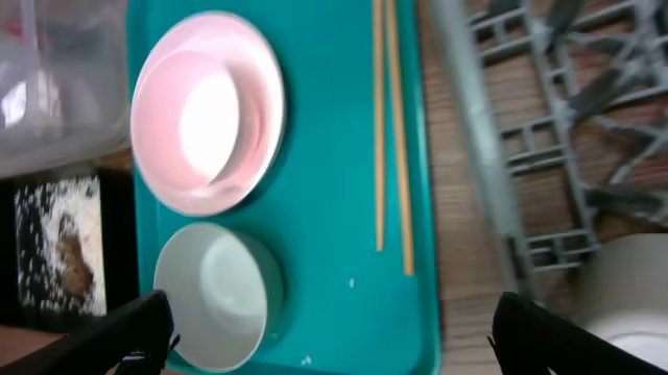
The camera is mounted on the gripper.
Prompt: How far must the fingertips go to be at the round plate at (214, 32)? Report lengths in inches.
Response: Right now, the round plate at (214, 32) is 12 inches from the gripper tips.

